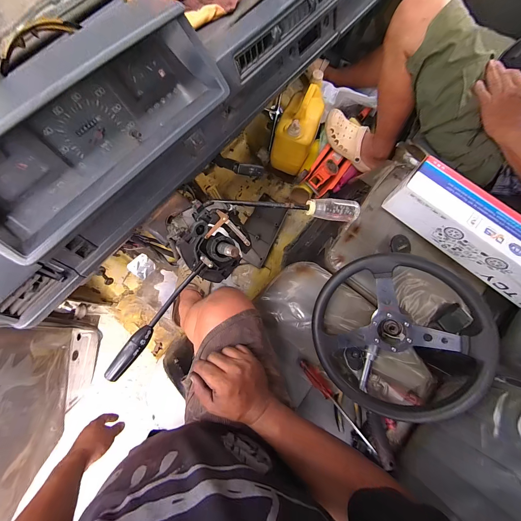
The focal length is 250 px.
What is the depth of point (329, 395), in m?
0.567
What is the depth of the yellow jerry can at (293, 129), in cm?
101.1
